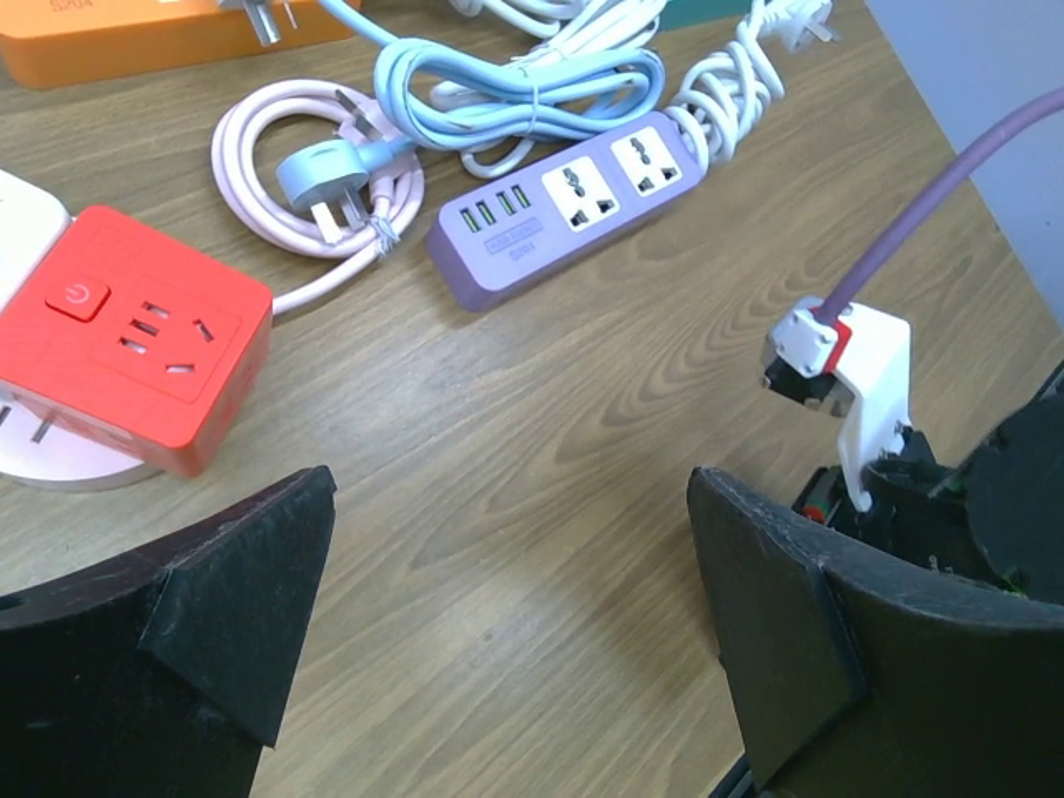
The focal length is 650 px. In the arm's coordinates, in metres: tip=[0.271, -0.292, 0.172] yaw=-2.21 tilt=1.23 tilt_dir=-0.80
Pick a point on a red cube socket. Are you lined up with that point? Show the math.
Red cube socket: pixel (142, 358)
Going straight down, the gripper lands at: (381, 544)
Gap right in the image ≈ -0.089 m
Gap up in the image ≈ 0.042 m
Image right, in the arm's axes = (cos(yaw), sin(yaw)) = (cos(-2.21), sin(-2.21)) = (-0.597, -0.803)
Image up, in the arm's axes = (-sin(yaw), cos(yaw)) = (0.803, -0.597)
Move = gap right * image right + gap up * image up = -0.089 * (-0.597, -0.803) + 0.042 * (0.803, -0.597) = (0.087, 0.046) m
Target = tip + move = (0.271, -0.292) + (0.087, 0.046) = (0.358, -0.246) m
Distance to move = sqrt(0.087^2 + 0.046^2) = 0.098 m
Lined up (within 0.02 m)? 0.098 >= 0.02, so no
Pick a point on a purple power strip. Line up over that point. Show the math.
Purple power strip: pixel (574, 200)
Going straight down, the gripper lands at: (381, 544)
Gap right in the image ≈ 0.080 m
Gap up in the image ≈ 0.173 m
Image right, in the arm's axes = (cos(yaw), sin(yaw)) = (cos(-2.21), sin(-2.21)) = (-0.597, -0.803)
Image up, in the arm's axes = (-sin(yaw), cos(yaw)) = (0.803, -0.597)
Move = gap right * image right + gap up * image up = 0.080 * (-0.597, -0.803) + 0.173 * (0.803, -0.597) = (0.091, -0.168) m
Target = tip + move = (0.271, -0.292) + (0.091, -0.168) = (0.362, -0.460) m
Distance to move = sqrt(0.091^2 + (-0.168)^2) = 0.191 m
Already lined up (within 0.02 m)? 0.191 >= 0.02, so no
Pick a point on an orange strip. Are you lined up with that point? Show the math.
Orange strip: pixel (133, 34)
Going straight down, the gripper lands at: (381, 544)
Gap right in the image ≈ -0.123 m
Gap up in the image ≈ 0.204 m
Image right, in the arm's axes = (cos(yaw), sin(yaw)) = (cos(-2.21), sin(-2.21)) = (-0.597, -0.803)
Image up, in the arm's axes = (-sin(yaw), cos(yaw)) = (0.803, -0.597)
Move = gap right * image right + gap up * image up = -0.123 * (-0.597, -0.803) + 0.204 * (0.803, -0.597) = (0.237, -0.023) m
Target = tip + move = (0.271, -0.292) + (0.237, -0.023) = (0.508, -0.315) m
Distance to move = sqrt(0.237^2 + (-0.023)^2) = 0.238 m
Lined up (within 0.02 m)? 0.238 >= 0.02, so no
